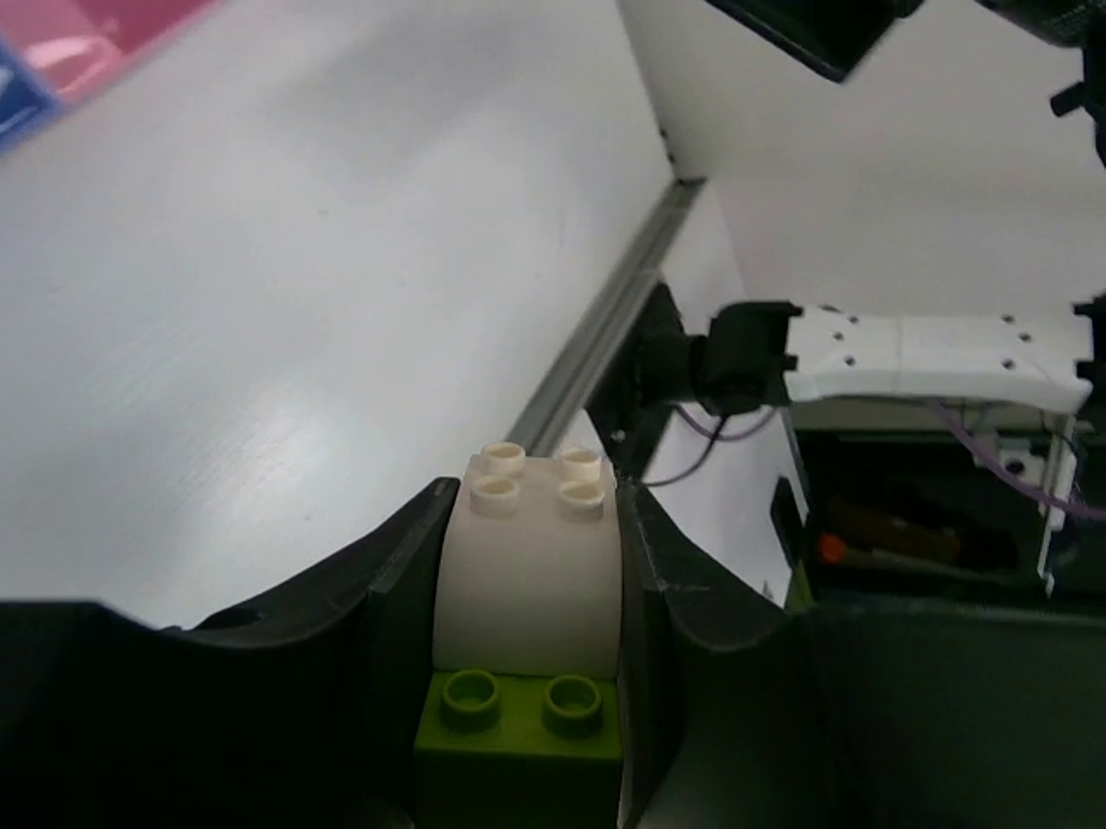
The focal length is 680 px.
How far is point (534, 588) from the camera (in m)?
0.115
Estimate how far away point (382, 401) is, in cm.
39.3
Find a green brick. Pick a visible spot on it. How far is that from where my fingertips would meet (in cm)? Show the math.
Where the fingertips would meet: at (525, 496), depth ≈ 14.9 cm
Green brick: at (515, 752), depth ≈ 9.9 cm
Forward = object depth - fingertip depth = 9.9 - 14.9 = -5.0 cm
Right of the fingertips ≈ 0.1 cm
Down from the fingertips ≈ 3.2 cm
Distance = sqrt(forward^2 + right^2 + down^2) = sqrt((-5.0)^2 + 0.1^2 + 3.2^2) = 5.9 cm
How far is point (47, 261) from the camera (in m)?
0.257
